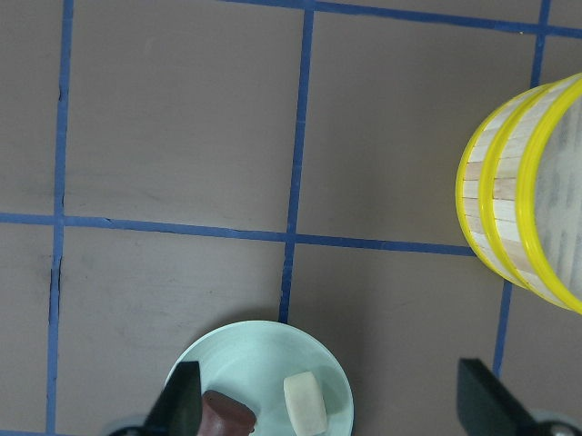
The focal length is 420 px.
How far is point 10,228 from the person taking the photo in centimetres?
43.5

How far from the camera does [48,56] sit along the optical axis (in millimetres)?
424

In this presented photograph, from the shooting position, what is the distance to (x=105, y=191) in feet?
1.43

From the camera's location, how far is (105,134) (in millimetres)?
432

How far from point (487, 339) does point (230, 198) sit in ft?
1.05

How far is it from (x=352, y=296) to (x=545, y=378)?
237 millimetres

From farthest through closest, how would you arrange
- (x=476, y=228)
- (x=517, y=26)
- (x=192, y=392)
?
(x=517, y=26), (x=476, y=228), (x=192, y=392)

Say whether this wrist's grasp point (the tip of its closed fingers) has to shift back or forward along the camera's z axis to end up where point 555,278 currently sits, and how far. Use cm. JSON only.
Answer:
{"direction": "forward", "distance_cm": 17.7}

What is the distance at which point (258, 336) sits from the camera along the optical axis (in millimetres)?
449

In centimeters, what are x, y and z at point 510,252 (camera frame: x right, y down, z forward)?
(18.4, 3.0, 35.8)

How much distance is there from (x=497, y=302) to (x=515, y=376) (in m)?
0.09

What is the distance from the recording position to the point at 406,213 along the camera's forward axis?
448 millimetres

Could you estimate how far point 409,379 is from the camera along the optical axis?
0.46 metres

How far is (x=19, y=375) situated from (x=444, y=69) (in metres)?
0.55

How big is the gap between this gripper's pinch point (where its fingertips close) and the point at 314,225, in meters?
0.29

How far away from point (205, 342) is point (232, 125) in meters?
0.23

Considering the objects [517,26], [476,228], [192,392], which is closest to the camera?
[192,392]

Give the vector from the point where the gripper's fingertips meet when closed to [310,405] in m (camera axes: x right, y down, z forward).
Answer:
(0.004, 0.130, 0.259)

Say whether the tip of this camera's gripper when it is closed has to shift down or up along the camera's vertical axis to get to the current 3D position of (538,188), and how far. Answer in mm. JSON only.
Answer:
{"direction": "up", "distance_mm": 83}

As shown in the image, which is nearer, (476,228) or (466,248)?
(476,228)

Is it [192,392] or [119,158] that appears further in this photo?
[119,158]

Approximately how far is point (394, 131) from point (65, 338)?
0.41m

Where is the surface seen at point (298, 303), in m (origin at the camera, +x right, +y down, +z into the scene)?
(0.004, 0.093, 0.452)

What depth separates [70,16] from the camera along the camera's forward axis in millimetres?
422

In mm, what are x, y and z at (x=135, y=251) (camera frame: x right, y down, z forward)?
(-168, 36, 441)

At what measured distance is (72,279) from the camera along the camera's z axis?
1.446ft
